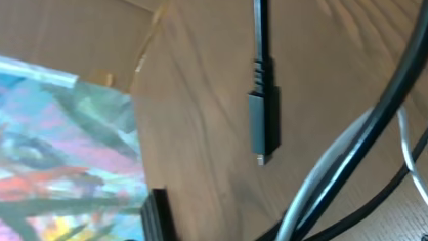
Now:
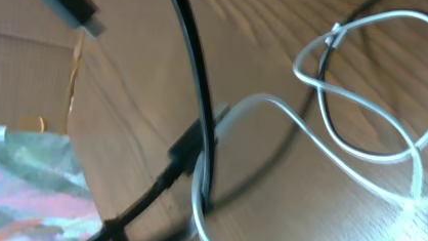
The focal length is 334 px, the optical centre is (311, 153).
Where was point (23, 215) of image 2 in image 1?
[72, 161]
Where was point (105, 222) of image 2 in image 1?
[152, 190]
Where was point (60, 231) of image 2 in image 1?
[101, 183]
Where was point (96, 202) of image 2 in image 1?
[145, 167]
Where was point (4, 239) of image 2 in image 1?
[52, 179]
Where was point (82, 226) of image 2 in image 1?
[121, 182]
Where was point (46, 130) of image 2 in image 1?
[112, 86]
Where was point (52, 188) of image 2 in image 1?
[104, 141]
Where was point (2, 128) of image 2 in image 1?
[74, 77]
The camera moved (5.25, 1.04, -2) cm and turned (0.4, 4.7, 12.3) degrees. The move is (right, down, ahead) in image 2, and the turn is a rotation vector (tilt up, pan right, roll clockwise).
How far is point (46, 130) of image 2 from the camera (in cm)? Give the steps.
Match in image 1: (112, 86)
Lens distortion: small
Without the rotation = (112, 86) rotated by (-0.4, -4.7, -12.3) degrees = (63, 134)
Disparity in x = 63 − 46 = 17 px
Pixels from centre = 63 − 311 = -248 px
Depth = (focal length × move right − pixels from centre × move ahead) / disparity = (334 × 5.25 − (-248) × (-2)) / 17 = (1753.5 − 496) / 17 = 1257.5 / 17 = 74.0 cm
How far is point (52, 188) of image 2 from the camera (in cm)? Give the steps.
Match in image 1: (104, 141)
Lens distortion: small
Without the rotation = (104, 141) rotated by (-0.4, -4.7, -12.3) degrees = (67, 193)
Disparity in x = 67 − 52 = 15 px
Pixels from centre = 67 − 311 = -244 px
Depth = (focal length × move right − pixels from centre × move ahead) / disparity = (334 × 5.25 − (-244) × (-2)) / 15 = (1753.5 − 488) / 15 = 1265.5 / 15 = 84.4 cm
